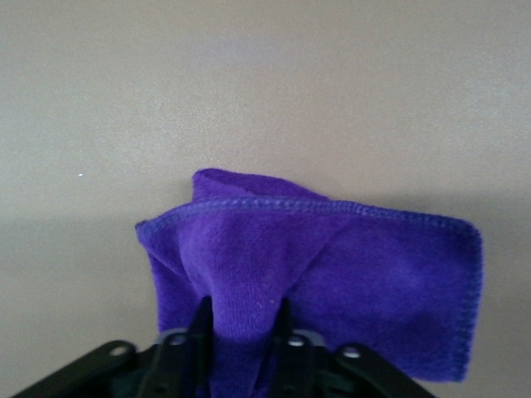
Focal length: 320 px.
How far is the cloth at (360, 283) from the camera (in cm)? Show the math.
Actual size ~ 15.2 cm
Endpoints: (154, 283), (480, 283)
Apparent size = 480 - 154 = 326 px
Depth = focal length * actual size / apparent size = 320 * 15.2 / 326 = 14.9 cm
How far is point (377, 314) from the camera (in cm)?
14.6
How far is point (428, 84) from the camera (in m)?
0.148
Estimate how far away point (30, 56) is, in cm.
16.6
